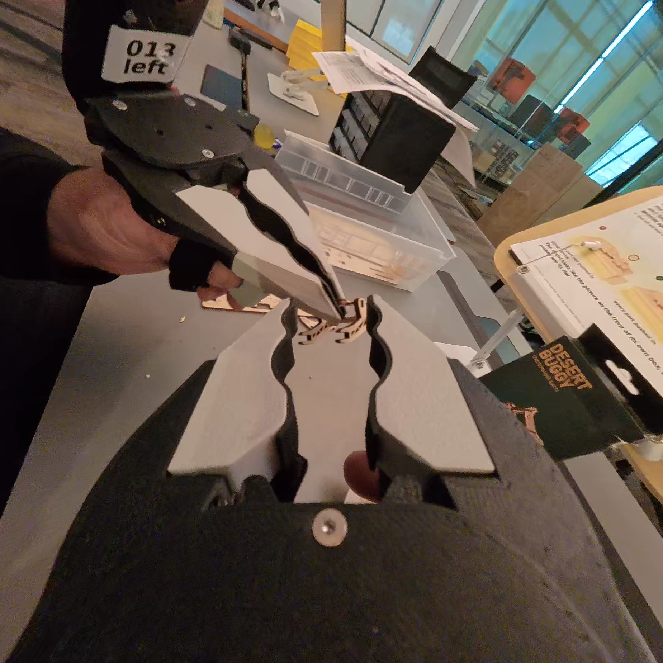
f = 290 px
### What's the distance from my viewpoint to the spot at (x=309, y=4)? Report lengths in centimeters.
340.8 cm or so.

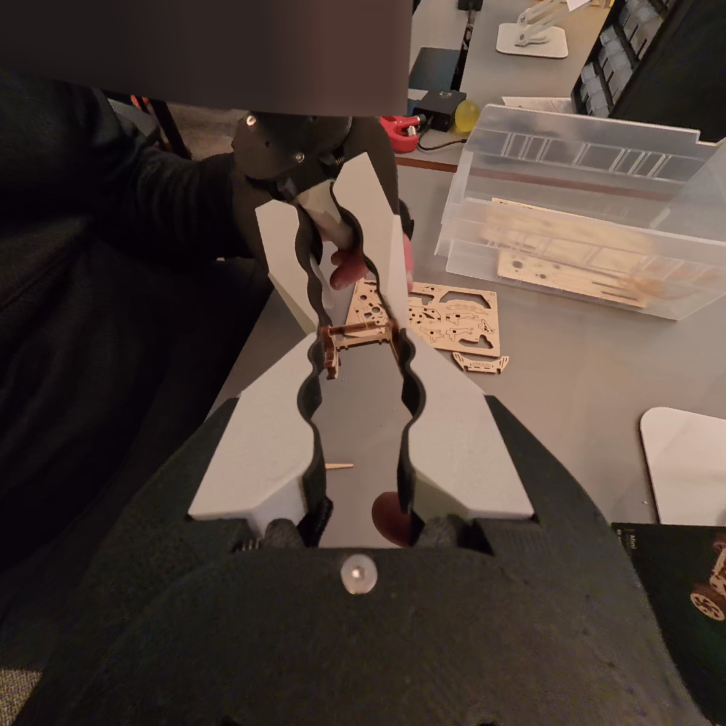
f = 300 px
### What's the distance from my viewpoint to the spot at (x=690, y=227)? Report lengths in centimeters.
36.6 cm or so.

